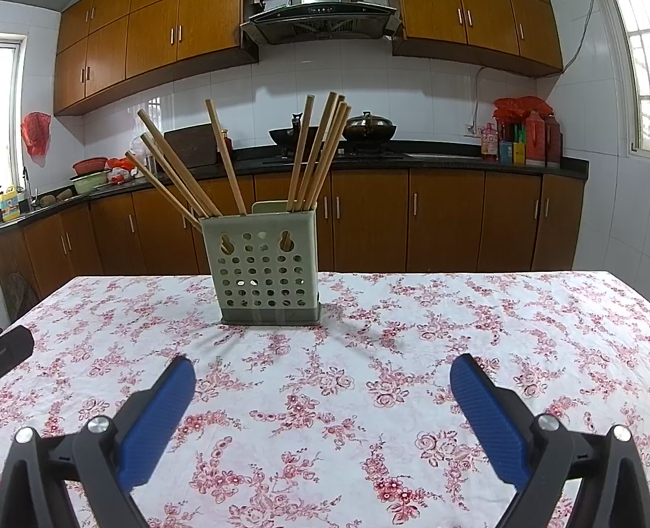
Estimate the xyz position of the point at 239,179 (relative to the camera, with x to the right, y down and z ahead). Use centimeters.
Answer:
(-42.6, -42.4, 146.8)

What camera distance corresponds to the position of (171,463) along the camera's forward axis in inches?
7.28

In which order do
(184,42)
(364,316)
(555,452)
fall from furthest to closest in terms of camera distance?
(184,42) > (364,316) > (555,452)

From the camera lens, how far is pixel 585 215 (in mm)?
1372

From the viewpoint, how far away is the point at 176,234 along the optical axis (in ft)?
5.154

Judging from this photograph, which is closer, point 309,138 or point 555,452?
point 555,452

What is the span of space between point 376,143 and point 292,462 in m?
1.656

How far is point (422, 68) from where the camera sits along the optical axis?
168.6 centimetres

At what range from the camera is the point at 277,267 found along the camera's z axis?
35.1 centimetres

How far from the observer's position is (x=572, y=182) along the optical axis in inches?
52.99

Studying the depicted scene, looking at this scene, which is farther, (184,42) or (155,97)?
(155,97)

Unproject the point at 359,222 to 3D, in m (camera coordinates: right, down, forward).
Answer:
(0.171, -0.204, 1.516)

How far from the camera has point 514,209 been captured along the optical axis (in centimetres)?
143.5

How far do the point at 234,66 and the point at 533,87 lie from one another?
2.155 m

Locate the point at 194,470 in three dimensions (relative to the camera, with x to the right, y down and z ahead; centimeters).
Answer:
(-10.0, 15.7, 18.2)

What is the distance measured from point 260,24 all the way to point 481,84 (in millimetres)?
1483

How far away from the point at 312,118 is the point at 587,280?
5.933 feet

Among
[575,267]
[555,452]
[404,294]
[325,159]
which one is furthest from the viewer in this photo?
[575,267]

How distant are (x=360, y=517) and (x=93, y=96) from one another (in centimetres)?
252.0

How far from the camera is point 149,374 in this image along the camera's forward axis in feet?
0.930

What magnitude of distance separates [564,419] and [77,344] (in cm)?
58.5

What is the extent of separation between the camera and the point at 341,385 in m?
0.277

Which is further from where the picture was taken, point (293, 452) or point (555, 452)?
point (293, 452)
